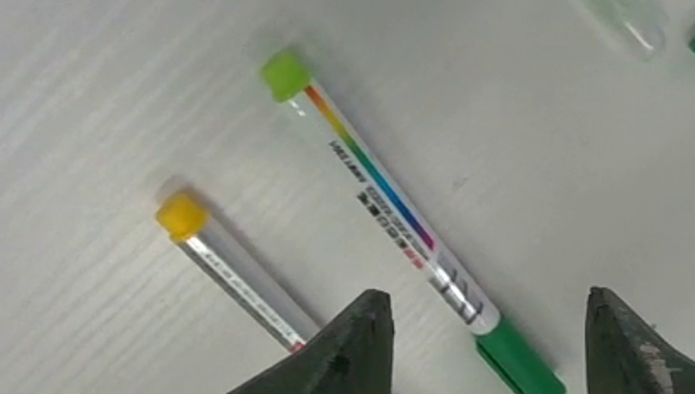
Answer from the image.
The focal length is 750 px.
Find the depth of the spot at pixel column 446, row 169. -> Around 0.204m
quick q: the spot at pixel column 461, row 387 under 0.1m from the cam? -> No
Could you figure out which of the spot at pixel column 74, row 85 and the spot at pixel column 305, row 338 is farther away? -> The spot at pixel column 305, row 338
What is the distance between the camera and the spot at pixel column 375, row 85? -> Around 0.191m
